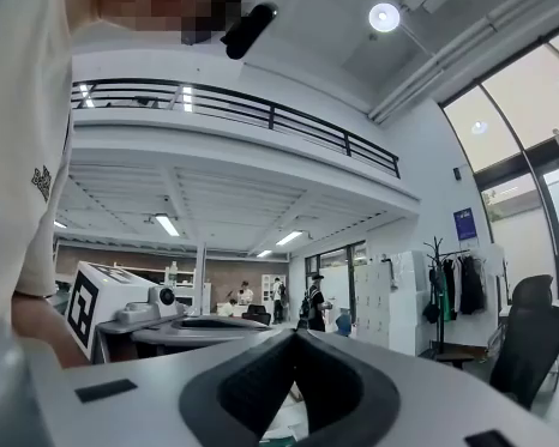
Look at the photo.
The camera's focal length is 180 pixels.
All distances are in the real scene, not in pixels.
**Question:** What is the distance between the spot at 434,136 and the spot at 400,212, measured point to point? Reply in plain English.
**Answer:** 1.46m or so.

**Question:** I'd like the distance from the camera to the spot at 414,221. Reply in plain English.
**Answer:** It's 2.48m away.

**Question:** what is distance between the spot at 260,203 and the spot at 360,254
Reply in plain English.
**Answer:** The distance is about 2.35m.

